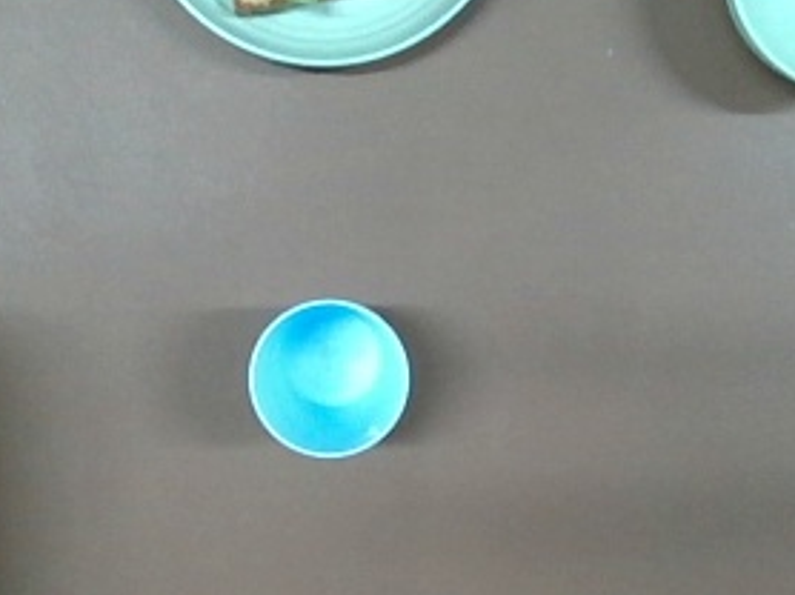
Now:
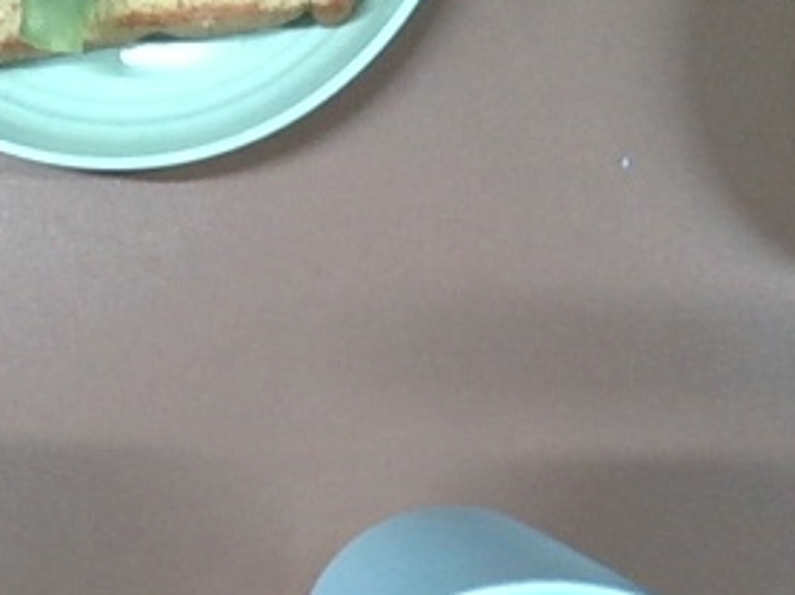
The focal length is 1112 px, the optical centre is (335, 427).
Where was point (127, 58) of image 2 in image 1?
[333, 5]
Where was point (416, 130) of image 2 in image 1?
[492, 39]
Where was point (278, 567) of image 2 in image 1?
[422, 294]
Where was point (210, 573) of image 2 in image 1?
[383, 299]
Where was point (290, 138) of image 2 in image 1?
[422, 47]
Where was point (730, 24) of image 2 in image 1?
out of view
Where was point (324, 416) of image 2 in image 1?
[445, 205]
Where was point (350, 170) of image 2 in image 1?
[456, 63]
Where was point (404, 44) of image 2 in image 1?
out of view
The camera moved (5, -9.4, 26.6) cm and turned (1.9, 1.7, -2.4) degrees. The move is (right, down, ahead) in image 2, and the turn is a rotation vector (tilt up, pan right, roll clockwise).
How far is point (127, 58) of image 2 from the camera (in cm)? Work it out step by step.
In image 1: (333, 5)
Lens distortion: small
Corrected for the turn = (333, 5) rotated by (-1.9, -1.7, 2.4) degrees = (317, 46)
Shift in x = 317 − 127 = 190 px
Pixels from centre = 317 − 335 = -18 px
Depth = (focal length × move right − pixels from centre × move ahead) ÷ shift = (1112 × 5 − (-18) × 26.6) ÷ 190 = (5560 − (-478.8)) ÷ 190 = 6038.8 ÷ 190 = 31.8 cm
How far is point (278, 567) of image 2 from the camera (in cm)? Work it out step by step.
In image 1: (422, 294)
Lens distortion: small
Corrected for the turn = (422, 294) rotated by (-1.9, -1.7, 2.4) degrees = (393, 335)
Shift in y = 335 − 567 = -232 px
Pixels from centre = 335 − 427 = -92 px
Depth = (focal length × move down − pixels from centre × move ahead) ÷ shift = (1112 × (-9.4) − (-92) × 26.6) ÷ (-232) = (-10452.8 − (-2447.2)) ÷ (-232) = -8005.6 ÷ (-232) = 34.5 cm
